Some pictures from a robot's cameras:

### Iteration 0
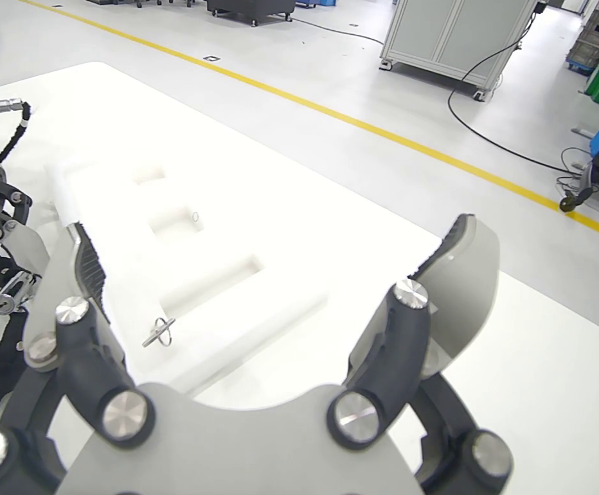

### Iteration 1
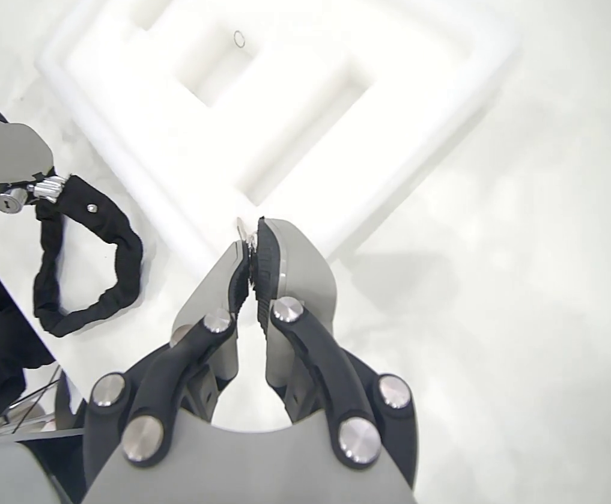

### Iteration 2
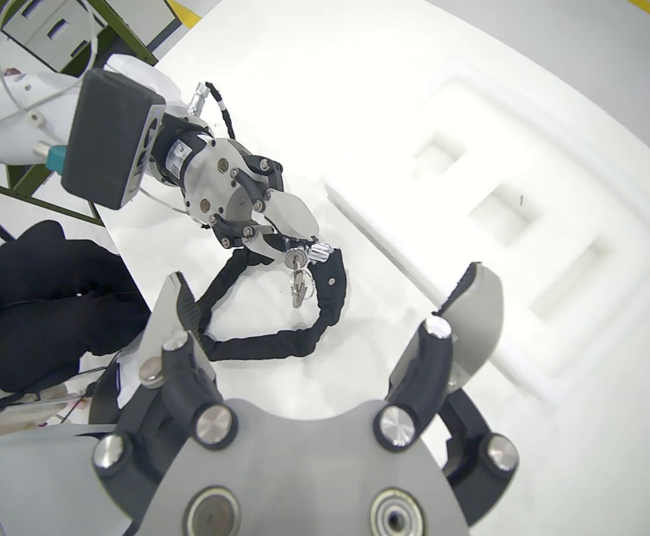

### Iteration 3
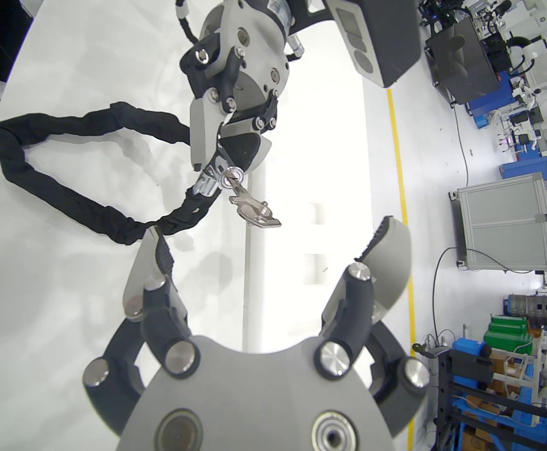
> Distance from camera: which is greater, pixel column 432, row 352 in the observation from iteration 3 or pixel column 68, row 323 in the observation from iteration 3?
pixel column 432, row 352 in the observation from iteration 3
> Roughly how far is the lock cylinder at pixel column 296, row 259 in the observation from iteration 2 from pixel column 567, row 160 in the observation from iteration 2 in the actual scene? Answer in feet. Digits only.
0.9
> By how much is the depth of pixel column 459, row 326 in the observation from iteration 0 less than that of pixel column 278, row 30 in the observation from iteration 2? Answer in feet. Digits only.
0.9
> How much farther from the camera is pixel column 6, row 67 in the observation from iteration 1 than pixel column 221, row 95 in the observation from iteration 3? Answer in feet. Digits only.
0.6
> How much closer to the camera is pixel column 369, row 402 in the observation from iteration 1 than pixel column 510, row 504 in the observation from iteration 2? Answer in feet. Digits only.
0.5
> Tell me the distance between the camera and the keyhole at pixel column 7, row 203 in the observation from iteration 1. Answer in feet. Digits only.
0.5
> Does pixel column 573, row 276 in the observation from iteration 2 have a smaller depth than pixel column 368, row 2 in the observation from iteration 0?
yes
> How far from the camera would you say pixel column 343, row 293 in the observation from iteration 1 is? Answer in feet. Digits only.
0.7
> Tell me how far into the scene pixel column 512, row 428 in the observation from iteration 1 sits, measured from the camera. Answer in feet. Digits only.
0.6
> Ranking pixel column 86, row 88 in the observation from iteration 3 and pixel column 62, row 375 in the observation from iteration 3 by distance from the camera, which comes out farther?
pixel column 86, row 88 in the observation from iteration 3
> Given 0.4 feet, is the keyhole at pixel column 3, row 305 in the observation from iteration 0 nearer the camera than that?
no
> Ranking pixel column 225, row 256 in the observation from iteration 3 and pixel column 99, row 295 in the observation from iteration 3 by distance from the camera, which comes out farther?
pixel column 225, row 256 in the observation from iteration 3
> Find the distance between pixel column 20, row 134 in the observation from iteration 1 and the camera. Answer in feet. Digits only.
0.6
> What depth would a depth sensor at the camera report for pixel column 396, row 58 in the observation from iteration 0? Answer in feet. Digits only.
8.5
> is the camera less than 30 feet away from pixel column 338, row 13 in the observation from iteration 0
yes
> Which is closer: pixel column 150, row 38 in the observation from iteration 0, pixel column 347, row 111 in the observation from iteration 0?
pixel column 347, row 111 in the observation from iteration 0
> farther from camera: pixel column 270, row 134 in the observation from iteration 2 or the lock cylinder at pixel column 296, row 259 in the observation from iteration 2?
pixel column 270, row 134 in the observation from iteration 2
